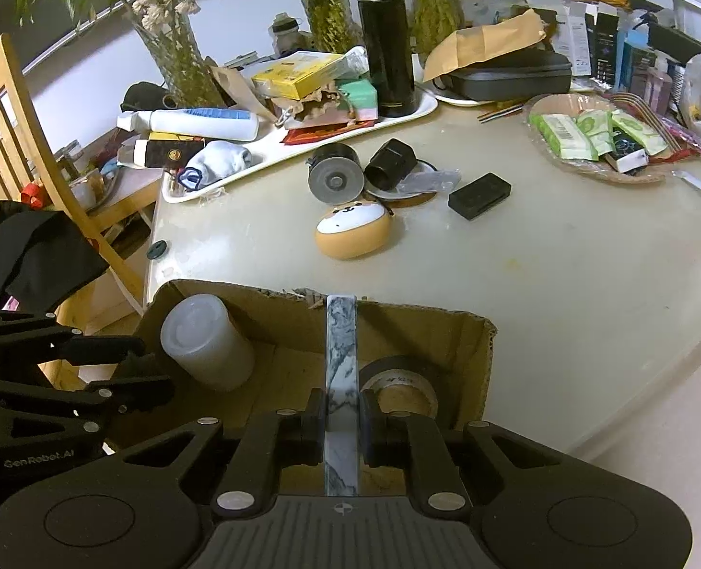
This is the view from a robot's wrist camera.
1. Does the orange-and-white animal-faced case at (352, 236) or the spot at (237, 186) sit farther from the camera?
The spot at (237, 186).
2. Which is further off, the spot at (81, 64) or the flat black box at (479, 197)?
The spot at (81, 64).
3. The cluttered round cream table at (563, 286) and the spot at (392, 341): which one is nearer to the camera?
The spot at (392, 341).
